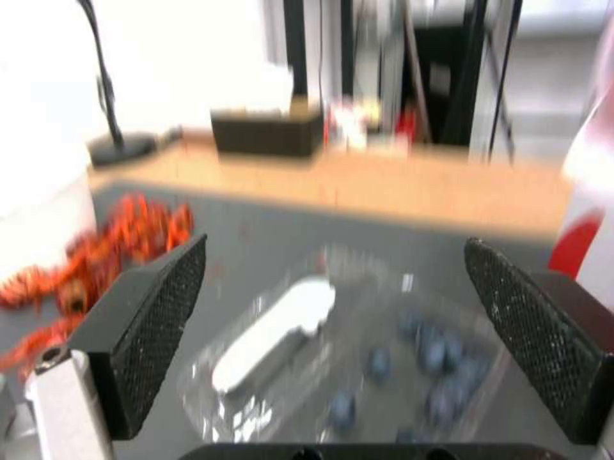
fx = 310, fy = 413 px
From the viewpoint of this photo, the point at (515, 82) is 85.6 inches away.
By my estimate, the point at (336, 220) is 19.1 inches from the camera.
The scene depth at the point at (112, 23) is 31.4 inches.
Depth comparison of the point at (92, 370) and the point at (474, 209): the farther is the point at (474, 209).
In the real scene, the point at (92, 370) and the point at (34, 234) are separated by 16.1 inches, point to point.
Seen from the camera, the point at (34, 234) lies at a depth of 14.6 inches.
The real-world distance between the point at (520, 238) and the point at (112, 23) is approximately 38.5 inches.
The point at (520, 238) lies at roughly 16.2 inches from the camera.
